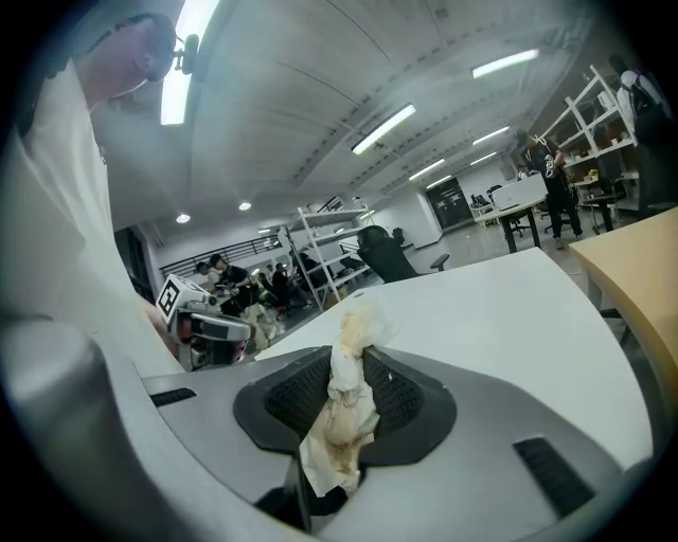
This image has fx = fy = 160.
### Identify whichever of the tissue at 344,408 and the surface at 308,299 lies farther from the camera.
the surface at 308,299

### Which one is less deep in the scene, the surface at 289,146 or the surface at 285,318?
the surface at 289,146

### How far from the camera would you say the surface at 443,347 is in m?
0.21 metres

### Find the depth of the surface at 465,192. In m, please.
4.61 metres

### please estimate depth for the surface at 318,366
In m, please.
0.09 metres

### Quick one: depth of the surface at 349,303 in m?
0.70 metres

### Please compute the straight-line distance between the tissue at 344,408 and the surface at 285,318. In m, please.
3.68 metres

